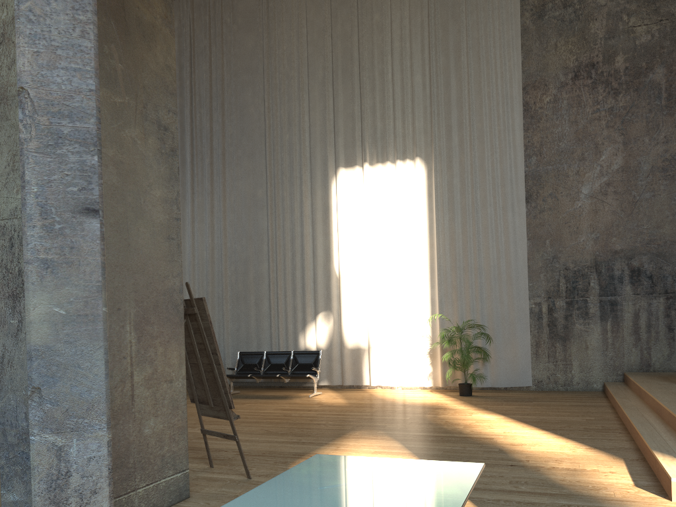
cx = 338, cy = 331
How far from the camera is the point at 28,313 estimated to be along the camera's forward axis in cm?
248

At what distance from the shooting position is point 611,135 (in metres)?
10.00

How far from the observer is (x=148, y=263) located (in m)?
4.04

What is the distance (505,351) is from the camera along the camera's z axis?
34.6 ft

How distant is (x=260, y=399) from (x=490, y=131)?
6417mm

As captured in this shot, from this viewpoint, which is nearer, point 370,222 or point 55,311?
point 55,311

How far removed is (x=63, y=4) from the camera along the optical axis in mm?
2535

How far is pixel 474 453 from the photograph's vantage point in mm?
5602

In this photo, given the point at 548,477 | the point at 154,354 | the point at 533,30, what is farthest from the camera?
the point at 533,30

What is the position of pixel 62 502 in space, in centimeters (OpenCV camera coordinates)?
(-120, 74, 252)

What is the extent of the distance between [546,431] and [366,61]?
821 centimetres

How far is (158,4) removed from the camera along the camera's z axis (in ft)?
13.8

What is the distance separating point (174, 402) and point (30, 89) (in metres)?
2.37

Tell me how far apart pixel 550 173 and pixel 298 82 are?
17.7ft

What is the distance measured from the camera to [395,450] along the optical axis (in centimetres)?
586

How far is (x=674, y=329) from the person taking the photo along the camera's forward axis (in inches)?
382

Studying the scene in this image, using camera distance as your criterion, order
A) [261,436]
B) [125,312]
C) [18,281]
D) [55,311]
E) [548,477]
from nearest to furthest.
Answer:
[55,311], [18,281], [125,312], [548,477], [261,436]

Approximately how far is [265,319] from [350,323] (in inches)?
75.3

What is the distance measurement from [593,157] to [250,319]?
7.28 meters

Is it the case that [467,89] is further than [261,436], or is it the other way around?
[467,89]

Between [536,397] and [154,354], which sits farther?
[536,397]

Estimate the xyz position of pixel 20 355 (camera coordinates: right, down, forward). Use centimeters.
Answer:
(-194, 14, 354)

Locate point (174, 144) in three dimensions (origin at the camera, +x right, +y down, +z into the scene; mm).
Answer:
(-1225, -1402, 4348)
